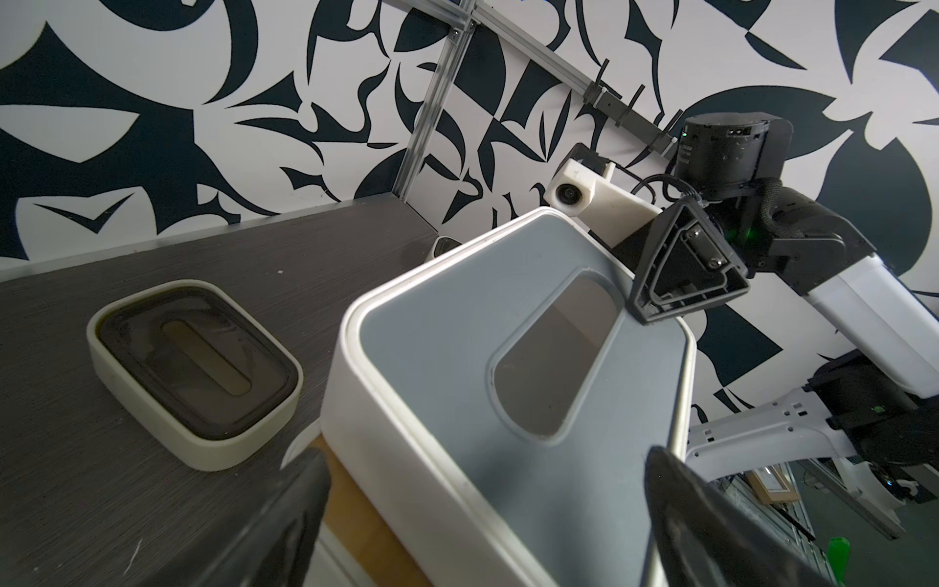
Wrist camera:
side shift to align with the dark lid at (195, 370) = left 29.3 centimeters
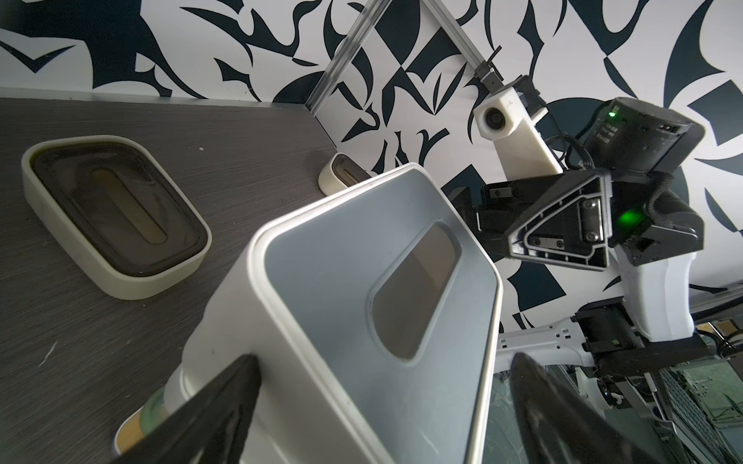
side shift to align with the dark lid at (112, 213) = left 32.3 centimeters
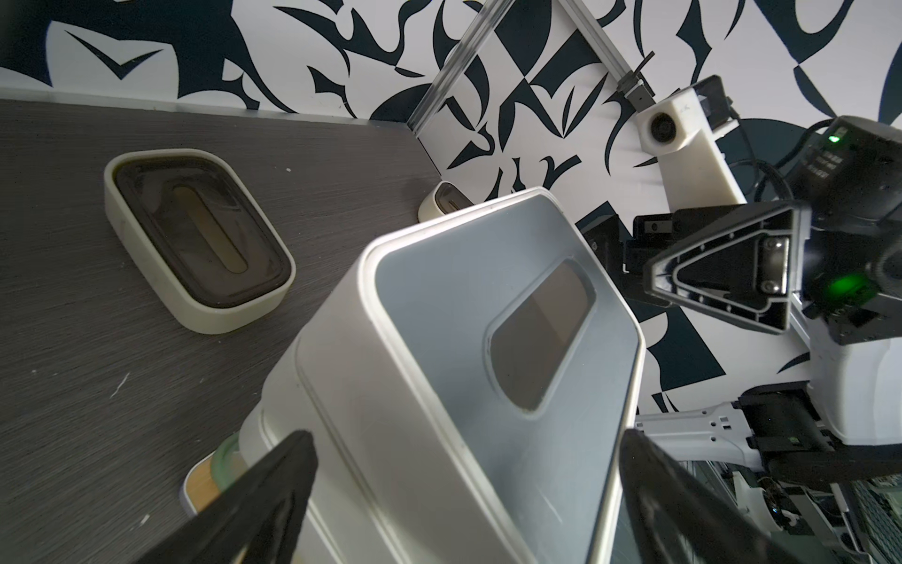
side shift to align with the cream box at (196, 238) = left 28.8 centimeters
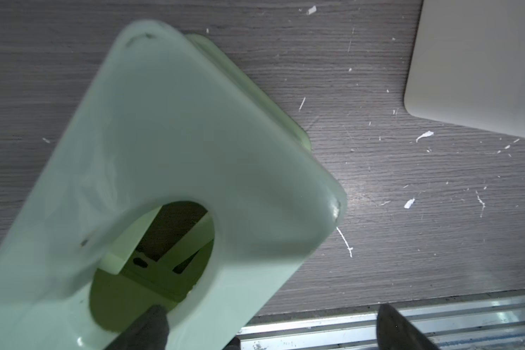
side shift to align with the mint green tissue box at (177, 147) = left 3.2 centimeters
